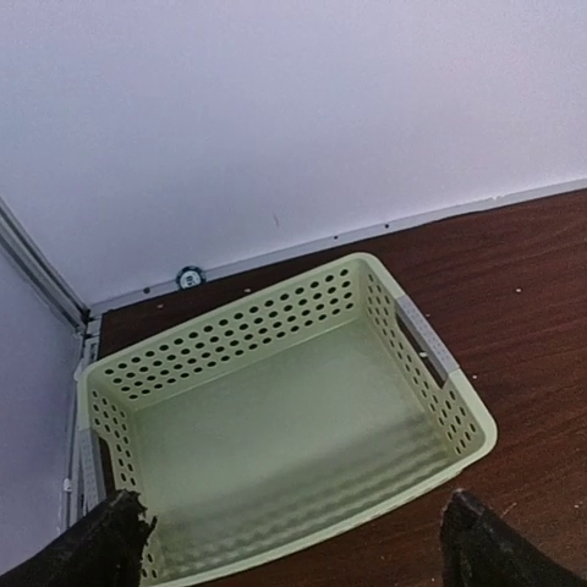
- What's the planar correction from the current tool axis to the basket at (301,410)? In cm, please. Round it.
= right 1, then down 15
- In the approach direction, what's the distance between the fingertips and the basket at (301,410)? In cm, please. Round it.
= 24
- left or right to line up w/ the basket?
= right
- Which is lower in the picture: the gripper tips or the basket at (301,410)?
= the gripper tips
